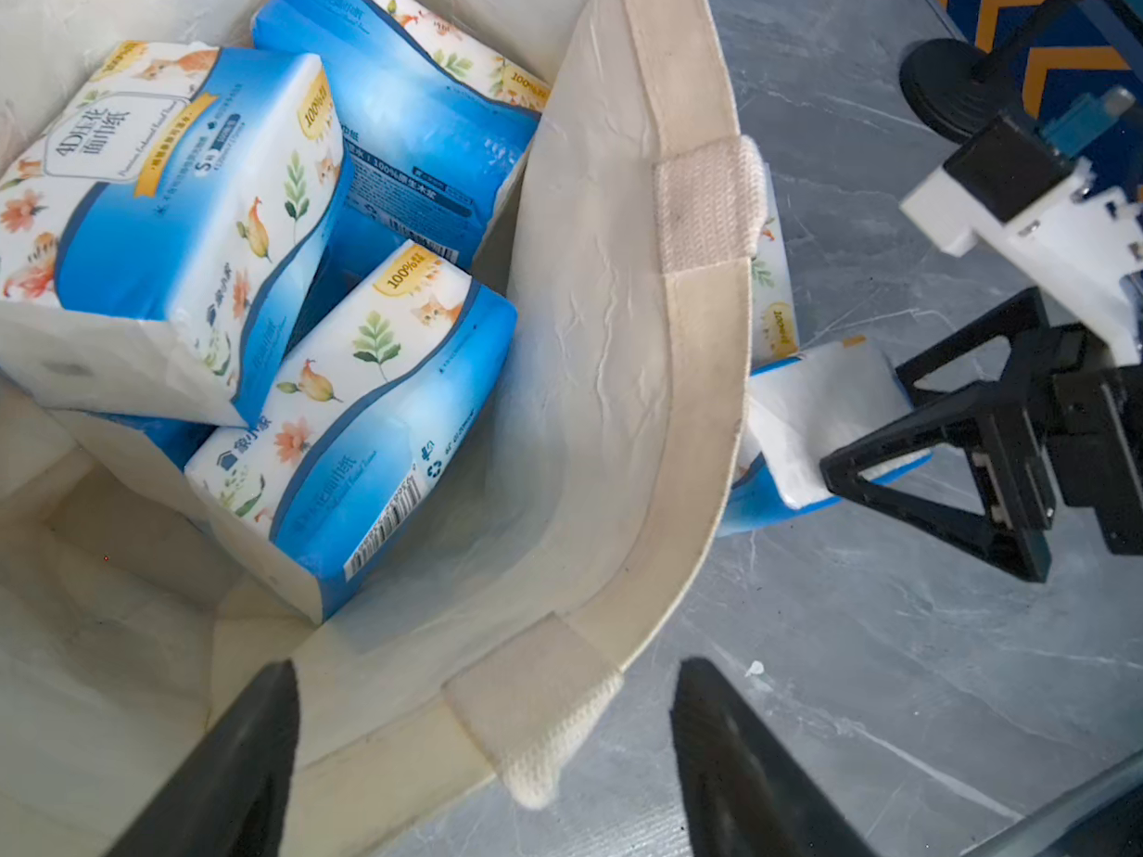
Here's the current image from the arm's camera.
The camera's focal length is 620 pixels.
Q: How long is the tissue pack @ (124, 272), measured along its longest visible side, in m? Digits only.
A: 0.158
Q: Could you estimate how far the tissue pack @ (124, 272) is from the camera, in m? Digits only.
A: 0.185
